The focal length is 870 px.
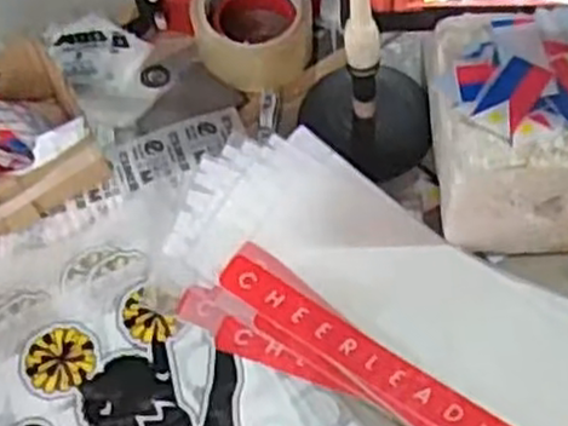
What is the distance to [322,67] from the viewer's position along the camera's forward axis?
0.76m

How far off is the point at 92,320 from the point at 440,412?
0.842 ft

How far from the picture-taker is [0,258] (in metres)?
0.68

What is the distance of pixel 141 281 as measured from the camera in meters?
0.66

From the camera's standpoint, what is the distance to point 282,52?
0.73m

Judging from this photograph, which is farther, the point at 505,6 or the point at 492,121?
the point at 505,6

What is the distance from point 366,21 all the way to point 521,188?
0.16 metres

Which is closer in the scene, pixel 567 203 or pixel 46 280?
pixel 567 203

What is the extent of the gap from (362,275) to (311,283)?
0.126 feet

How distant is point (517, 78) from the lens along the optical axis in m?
0.58

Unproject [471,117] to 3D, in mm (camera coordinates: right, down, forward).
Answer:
(125, -63, 569)

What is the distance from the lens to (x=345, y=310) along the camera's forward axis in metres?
0.63

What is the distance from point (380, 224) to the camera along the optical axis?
0.64 meters

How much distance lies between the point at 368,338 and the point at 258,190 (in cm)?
13.8

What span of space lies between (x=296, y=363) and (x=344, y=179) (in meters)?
0.14

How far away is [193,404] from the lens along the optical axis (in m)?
0.61

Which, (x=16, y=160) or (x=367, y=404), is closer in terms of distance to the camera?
(x=367, y=404)

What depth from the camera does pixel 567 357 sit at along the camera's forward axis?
2.002ft

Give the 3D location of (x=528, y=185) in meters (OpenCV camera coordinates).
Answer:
(0.163, -0.018, 0.568)

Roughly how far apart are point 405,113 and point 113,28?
0.28 meters

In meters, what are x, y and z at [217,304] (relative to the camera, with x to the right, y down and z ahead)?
(-0.048, 0.066, 0.645)
